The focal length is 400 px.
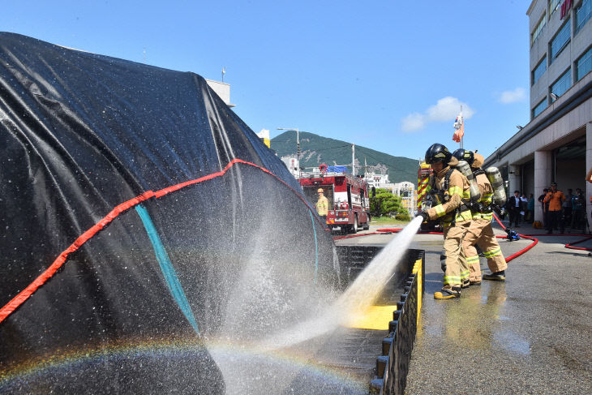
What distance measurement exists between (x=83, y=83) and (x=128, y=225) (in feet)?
2.54

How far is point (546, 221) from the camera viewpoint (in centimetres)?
1602

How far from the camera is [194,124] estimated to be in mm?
2359

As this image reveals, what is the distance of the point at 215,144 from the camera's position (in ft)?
7.84

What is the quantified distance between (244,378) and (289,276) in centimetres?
78

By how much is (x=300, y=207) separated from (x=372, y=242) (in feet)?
26.3

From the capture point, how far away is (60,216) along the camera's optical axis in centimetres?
150

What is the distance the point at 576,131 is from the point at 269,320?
677 inches

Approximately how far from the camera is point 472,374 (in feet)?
8.38

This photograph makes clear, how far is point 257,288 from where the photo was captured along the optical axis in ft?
7.76

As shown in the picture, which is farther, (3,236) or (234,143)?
(234,143)

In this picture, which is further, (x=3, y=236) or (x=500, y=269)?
(x=500, y=269)

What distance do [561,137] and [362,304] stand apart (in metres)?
16.3

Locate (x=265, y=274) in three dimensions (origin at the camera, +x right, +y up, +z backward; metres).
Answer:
(-0.19, -0.47, -2.47)

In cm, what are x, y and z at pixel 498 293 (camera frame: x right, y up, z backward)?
(242, -115, -483)

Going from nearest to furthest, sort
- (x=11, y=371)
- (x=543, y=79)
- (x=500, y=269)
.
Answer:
(x=11, y=371) → (x=500, y=269) → (x=543, y=79)

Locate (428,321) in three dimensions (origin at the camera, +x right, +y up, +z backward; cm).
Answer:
(122, -115, -373)

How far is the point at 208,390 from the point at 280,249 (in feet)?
3.78

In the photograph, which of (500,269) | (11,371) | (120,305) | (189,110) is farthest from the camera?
(500,269)

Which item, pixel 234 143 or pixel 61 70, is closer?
pixel 61 70

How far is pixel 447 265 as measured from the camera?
464 centimetres

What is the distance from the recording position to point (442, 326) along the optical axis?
3.56 metres

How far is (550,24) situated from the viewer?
22625mm
